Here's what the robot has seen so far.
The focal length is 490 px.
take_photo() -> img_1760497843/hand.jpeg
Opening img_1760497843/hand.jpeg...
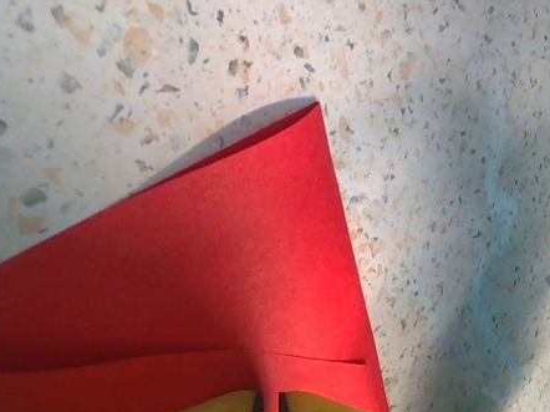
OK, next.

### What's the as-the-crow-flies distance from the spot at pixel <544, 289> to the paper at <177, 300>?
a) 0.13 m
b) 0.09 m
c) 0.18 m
c

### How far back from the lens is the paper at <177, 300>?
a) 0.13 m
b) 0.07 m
b

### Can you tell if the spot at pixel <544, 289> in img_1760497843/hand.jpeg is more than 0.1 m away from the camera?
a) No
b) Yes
b

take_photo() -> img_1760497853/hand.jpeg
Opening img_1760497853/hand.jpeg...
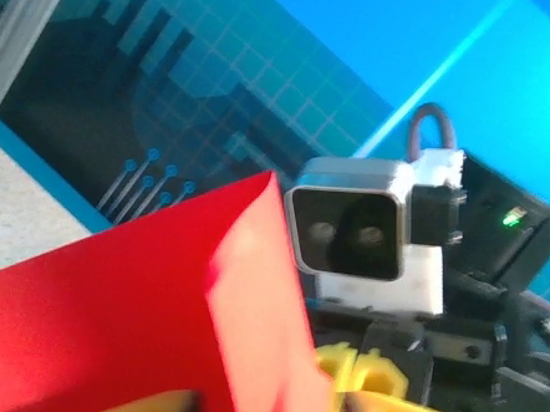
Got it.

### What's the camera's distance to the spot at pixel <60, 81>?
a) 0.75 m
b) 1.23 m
a

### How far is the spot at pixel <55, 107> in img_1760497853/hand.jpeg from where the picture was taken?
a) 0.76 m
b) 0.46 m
a

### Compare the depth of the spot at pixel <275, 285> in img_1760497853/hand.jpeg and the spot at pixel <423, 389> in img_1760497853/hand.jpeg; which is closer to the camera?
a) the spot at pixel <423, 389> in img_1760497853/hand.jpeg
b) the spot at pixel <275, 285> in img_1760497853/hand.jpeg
b

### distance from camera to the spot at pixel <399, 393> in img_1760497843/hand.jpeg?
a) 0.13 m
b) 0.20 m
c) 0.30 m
a

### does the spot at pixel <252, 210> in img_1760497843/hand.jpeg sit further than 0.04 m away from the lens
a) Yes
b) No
a

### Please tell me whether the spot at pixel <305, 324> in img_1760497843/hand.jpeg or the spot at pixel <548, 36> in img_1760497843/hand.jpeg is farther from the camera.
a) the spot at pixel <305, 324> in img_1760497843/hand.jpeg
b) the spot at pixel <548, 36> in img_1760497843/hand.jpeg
b

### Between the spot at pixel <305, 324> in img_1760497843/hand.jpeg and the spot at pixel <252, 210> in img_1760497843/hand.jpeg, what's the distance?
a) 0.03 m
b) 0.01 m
a

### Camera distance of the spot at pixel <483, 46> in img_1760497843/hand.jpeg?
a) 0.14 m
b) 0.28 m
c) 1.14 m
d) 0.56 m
a

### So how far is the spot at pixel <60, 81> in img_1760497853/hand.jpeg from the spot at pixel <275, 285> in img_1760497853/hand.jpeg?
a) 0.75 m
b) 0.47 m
a

